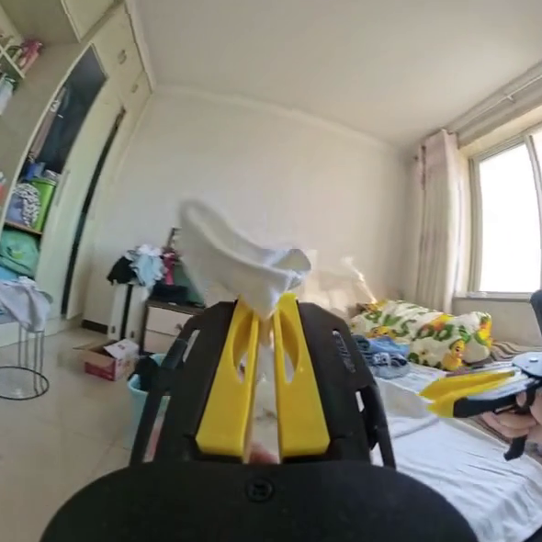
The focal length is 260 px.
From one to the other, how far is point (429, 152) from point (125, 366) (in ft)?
11.18

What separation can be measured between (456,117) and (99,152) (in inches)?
135.18

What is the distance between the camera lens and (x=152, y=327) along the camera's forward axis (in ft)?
5.43

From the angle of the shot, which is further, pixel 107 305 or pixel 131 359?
pixel 107 305

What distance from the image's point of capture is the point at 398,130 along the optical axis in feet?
8.30

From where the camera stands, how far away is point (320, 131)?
2623mm

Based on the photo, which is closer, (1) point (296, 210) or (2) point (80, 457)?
(2) point (80, 457)

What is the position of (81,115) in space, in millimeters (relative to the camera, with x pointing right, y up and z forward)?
(-1398, 1187, 1404)

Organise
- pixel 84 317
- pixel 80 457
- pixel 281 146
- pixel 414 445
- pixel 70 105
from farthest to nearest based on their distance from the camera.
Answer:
1. pixel 281 146
2. pixel 84 317
3. pixel 70 105
4. pixel 80 457
5. pixel 414 445

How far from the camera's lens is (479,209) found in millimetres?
1959

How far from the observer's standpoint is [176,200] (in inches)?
90.61

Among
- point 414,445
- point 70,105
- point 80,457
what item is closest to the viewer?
point 414,445

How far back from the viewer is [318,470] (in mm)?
46

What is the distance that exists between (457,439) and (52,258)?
2.28 metres

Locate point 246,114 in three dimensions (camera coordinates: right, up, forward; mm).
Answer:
(-253, 1685, 2487)

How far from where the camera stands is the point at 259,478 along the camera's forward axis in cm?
4.5

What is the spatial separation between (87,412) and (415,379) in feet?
4.58

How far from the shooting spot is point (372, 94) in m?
2.12

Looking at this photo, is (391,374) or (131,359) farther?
(131,359)

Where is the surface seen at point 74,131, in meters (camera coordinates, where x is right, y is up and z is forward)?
(-1.414, 1.039, 1.392)

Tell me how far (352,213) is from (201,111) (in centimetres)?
193.5

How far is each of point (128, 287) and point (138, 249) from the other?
0.29 metres

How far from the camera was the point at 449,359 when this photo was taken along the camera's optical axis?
3.782 ft
